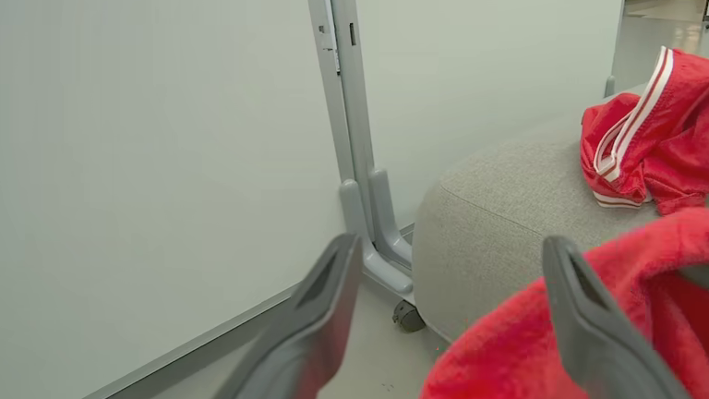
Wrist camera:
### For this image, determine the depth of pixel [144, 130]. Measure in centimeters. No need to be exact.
About 64 cm.

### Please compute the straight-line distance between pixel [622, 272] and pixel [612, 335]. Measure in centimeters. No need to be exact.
It's about 6 cm.

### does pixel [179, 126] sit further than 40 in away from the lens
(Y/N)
N

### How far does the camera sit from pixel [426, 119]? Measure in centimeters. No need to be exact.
Approximately 92 cm.

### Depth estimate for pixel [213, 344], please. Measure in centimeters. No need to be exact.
Around 85 cm.

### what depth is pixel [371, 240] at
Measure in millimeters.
Approximately 912 mm.

